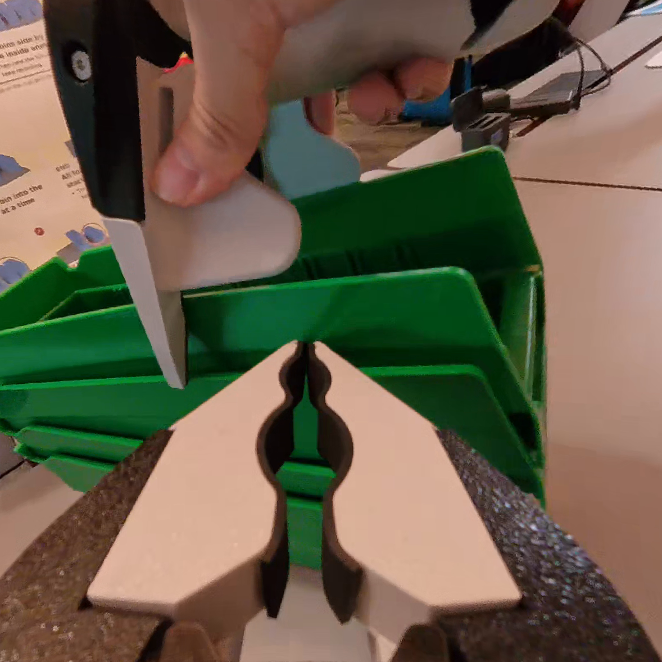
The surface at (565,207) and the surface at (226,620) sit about 635 millimetres from each other.
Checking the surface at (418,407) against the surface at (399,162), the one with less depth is the surface at (418,407).
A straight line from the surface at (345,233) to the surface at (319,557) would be 176 millimetres long.
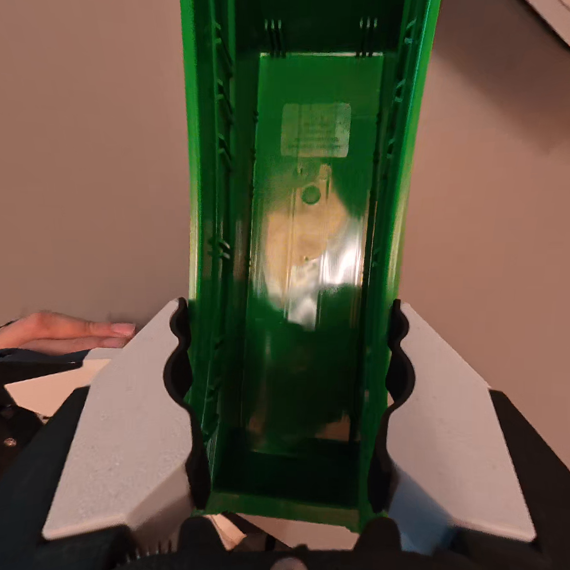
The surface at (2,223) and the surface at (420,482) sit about 461 millimetres from each other.
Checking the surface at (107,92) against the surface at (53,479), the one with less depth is the surface at (53,479).
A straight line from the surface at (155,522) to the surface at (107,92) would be 381 millimetres long.
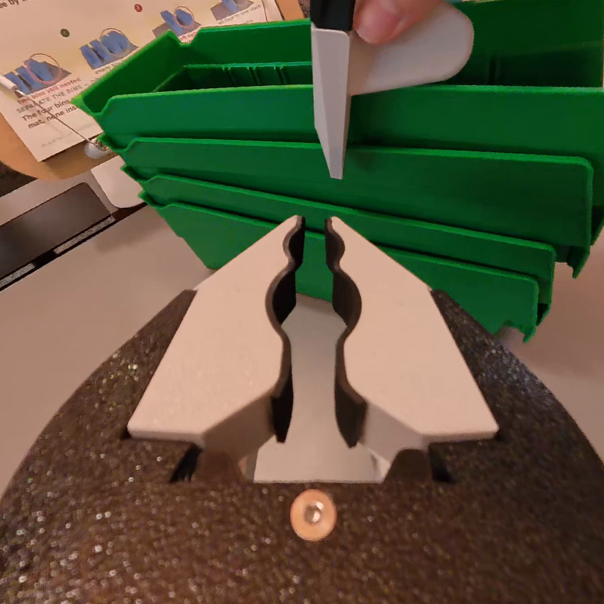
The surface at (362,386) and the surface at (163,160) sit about 219 millimetres from each other.
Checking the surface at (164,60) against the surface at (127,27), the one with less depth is the surface at (164,60).
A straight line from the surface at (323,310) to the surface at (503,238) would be 175 millimetres long.
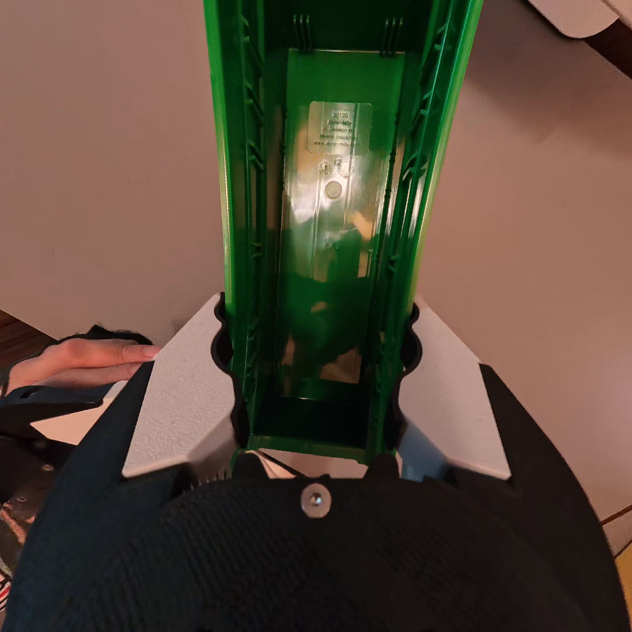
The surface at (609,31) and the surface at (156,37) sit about 389 millimetres from each other.
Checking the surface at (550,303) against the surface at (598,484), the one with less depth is the surface at (550,303).
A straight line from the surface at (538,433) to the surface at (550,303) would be 308 millimetres long.
